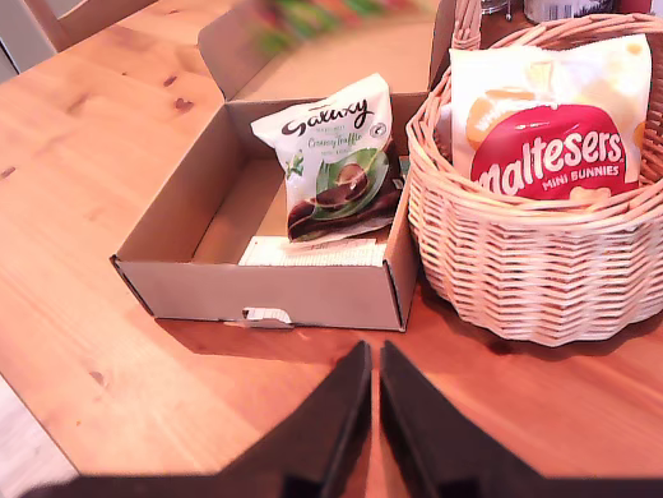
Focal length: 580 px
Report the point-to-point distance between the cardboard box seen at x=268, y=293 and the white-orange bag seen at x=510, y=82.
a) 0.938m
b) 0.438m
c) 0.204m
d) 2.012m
c
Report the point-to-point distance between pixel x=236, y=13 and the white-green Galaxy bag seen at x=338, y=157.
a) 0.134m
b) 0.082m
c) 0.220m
c
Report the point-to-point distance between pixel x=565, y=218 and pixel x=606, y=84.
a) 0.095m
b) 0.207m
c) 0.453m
a
